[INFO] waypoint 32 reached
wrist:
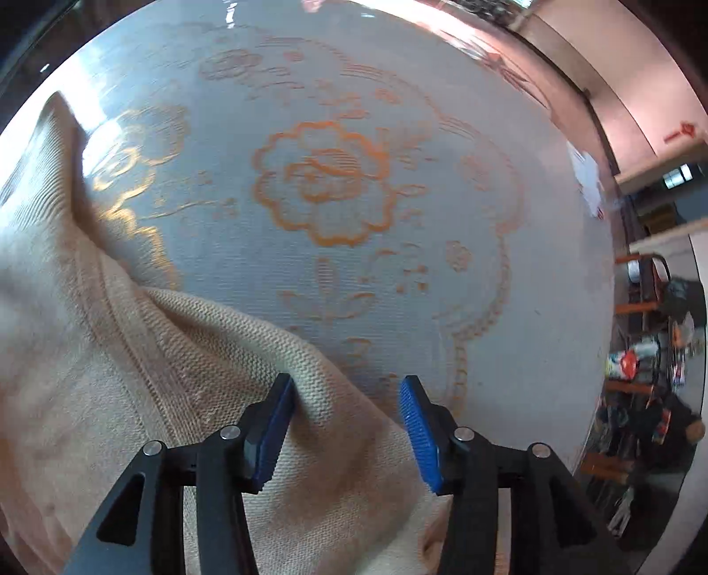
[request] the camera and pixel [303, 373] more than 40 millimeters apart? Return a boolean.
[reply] true
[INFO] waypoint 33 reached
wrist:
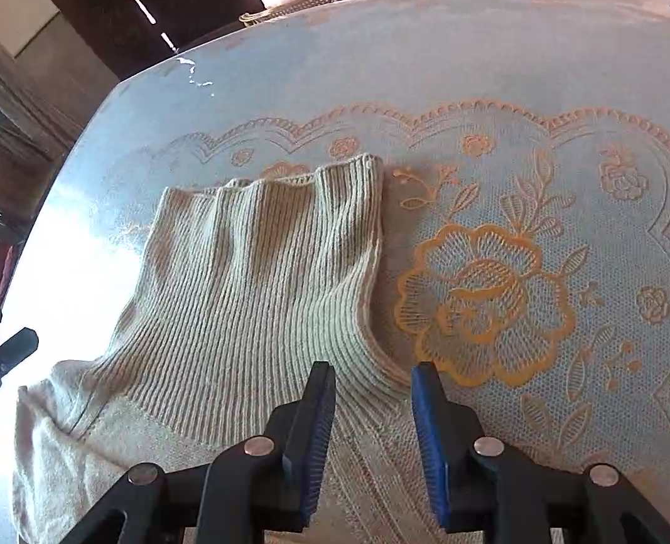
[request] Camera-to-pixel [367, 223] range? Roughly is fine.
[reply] I'd say 238 millimeters.
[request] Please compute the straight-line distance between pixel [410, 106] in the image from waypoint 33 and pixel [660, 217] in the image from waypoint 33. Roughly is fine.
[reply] Just about 211 millimeters.
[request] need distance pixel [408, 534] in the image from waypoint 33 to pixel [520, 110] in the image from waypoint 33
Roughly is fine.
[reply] Roughly 293 millimeters.
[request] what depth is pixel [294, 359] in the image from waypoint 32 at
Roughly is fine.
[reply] It's 93 millimeters away.
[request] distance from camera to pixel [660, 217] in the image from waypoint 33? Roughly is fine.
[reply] That's 181 millimeters.
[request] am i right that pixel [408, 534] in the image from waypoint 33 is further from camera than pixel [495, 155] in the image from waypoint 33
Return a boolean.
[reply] false
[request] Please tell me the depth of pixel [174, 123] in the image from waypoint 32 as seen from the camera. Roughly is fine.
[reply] 116 millimeters or so.
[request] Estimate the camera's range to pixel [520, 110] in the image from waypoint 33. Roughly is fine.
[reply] Looks like 255 millimeters.
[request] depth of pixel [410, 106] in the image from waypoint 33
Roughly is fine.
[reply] Estimated at 295 millimeters.
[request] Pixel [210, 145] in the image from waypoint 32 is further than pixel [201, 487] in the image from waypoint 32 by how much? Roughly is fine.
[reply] 69 millimeters, approximately.
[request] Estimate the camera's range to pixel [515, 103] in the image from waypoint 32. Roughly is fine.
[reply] Roughly 160 millimeters.
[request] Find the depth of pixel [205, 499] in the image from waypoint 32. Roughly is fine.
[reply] Pixel [205, 499] in the image from waypoint 32 sits about 46 millimeters away.
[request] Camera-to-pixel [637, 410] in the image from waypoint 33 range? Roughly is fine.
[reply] The depth is 148 millimeters.
